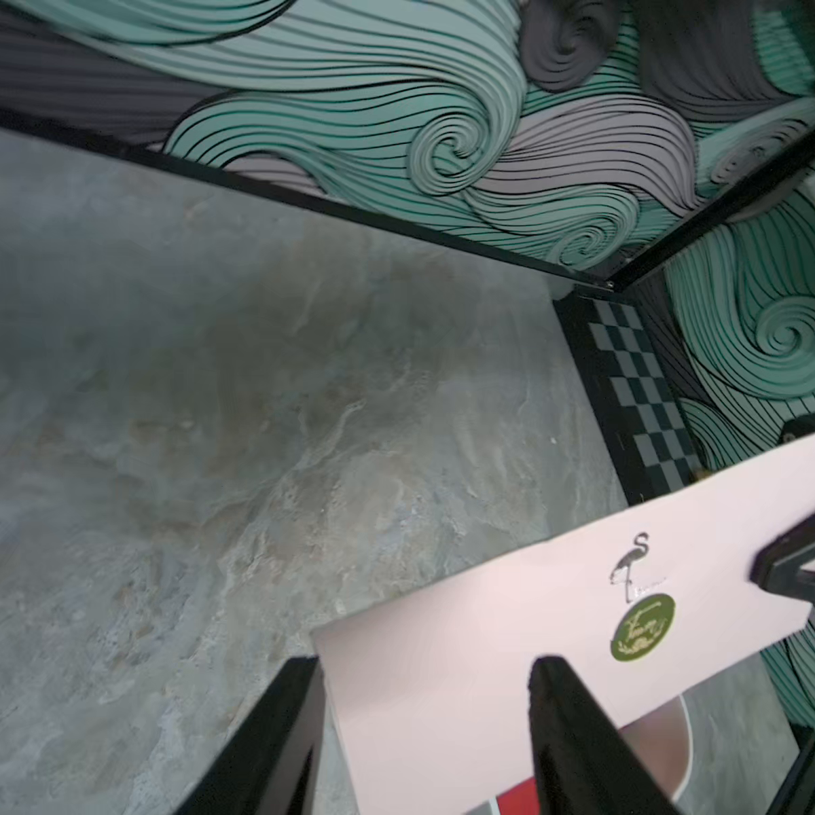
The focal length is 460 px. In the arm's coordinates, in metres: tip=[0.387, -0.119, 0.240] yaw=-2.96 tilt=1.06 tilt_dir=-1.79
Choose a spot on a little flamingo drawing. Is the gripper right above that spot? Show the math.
Little flamingo drawing: at (636, 561)
Where the gripper would land: (351, 671)
Offset right in the picture ≈ 0.095 m
Offset up in the picture ≈ 0.031 m
Picture right, in the arm's axes = (cos(yaw), sin(yaw)) = (cos(-2.96), sin(-2.96)) = (-0.984, -0.181)
Picture up, in the arm's axes = (-sin(yaw), cos(yaw)) = (0.181, -0.984)
Move = offset right × picture right + offset up × picture up = 0.095 × (-0.984, -0.181) + 0.031 × (0.181, -0.984) = (-0.088, -0.048) m
New position = tip + move = (0.387, -0.119) + (-0.088, -0.048) = (0.299, -0.167) m
Distance to move = √((-0.088)² + (-0.048)²) = 0.100 m
Lined up (within 0.02 m)? 0.100 ≥ 0.02, so no
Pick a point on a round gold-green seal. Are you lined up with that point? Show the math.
Round gold-green seal: at (642, 627)
Where the gripper would land: (351, 671)
Offset right in the picture ≈ 0.120 m
Offset up in the picture ≈ 0.012 m
Picture right, in the arm's axes = (cos(yaw), sin(yaw)) = (cos(-2.96), sin(-2.96)) = (-0.984, -0.181)
Picture up, in the arm's axes = (-sin(yaw), cos(yaw)) = (0.181, -0.984)
Move = offset right × picture right + offset up × picture up = 0.120 × (-0.984, -0.181) + 0.012 × (0.181, -0.984) = (-0.116, -0.034) m
New position = tip + move = (0.387, -0.119) + (-0.116, -0.034) = (0.271, -0.153) m
Distance to move = √((-0.116)² + (-0.034)²) = 0.121 m
Lined up (within 0.02 m)? 0.121 ≥ 0.02, so no
